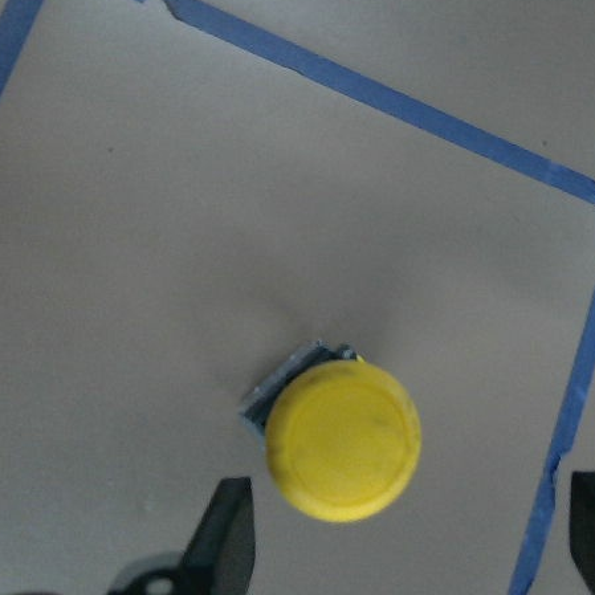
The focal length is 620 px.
You point straight at the yellow cap after moving 17 millimeters to the left and 19 millimeters up.
